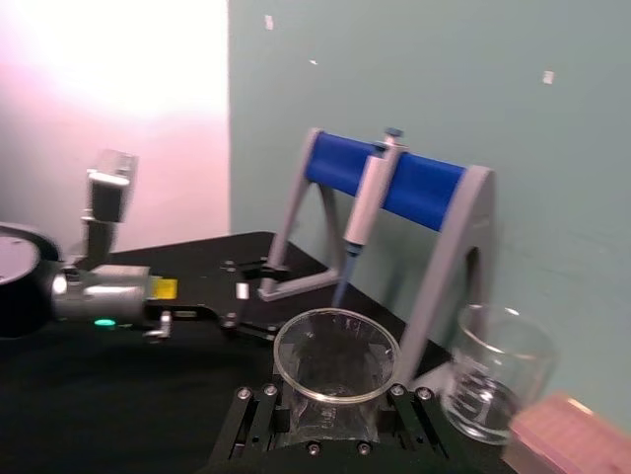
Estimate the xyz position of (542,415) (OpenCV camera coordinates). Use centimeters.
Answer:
(22.4, 17.4, 37.5)

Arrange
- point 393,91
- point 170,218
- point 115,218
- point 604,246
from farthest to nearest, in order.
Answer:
point 170,218
point 393,91
point 604,246
point 115,218

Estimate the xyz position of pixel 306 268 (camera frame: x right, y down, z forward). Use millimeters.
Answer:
(-13, 60, 760)

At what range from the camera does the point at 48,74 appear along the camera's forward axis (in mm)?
822

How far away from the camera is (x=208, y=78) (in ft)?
3.255

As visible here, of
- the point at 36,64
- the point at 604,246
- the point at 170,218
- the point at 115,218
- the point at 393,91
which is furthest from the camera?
the point at 170,218

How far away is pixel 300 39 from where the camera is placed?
0.730 metres

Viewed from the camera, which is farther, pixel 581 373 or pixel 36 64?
pixel 36 64

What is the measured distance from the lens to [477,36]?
44.1cm

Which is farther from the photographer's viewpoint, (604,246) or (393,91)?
(393,91)

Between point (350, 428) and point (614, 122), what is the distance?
0.370 metres

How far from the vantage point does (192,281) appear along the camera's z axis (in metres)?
0.398

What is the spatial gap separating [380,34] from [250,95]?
1.465 ft

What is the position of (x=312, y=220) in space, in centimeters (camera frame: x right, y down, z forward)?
(-0.2, -3.4, 79.4)

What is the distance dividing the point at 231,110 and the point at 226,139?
82 millimetres

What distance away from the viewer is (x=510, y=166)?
0.433 metres

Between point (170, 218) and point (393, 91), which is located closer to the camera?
point (393, 91)

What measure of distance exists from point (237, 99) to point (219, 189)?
10.13 inches

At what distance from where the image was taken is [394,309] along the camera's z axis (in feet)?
2.054

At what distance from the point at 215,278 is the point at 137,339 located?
19.1cm

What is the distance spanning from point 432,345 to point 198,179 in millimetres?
776

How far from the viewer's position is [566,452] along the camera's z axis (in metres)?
0.339

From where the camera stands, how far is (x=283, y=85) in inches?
31.52
